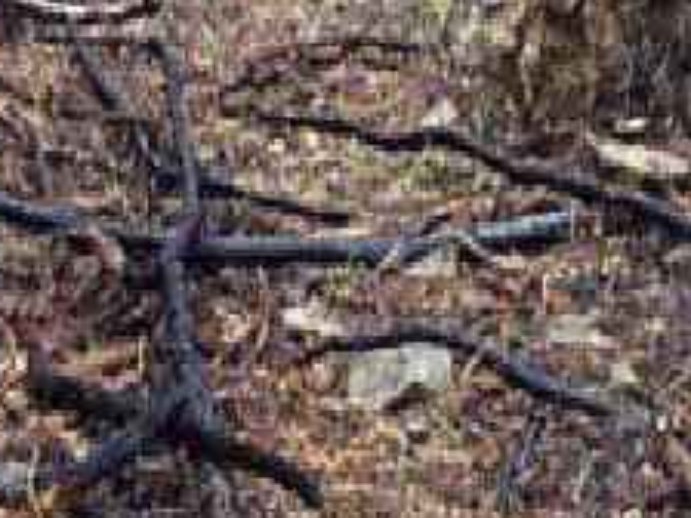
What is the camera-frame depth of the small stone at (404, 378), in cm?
324.6
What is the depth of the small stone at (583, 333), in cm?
333.0
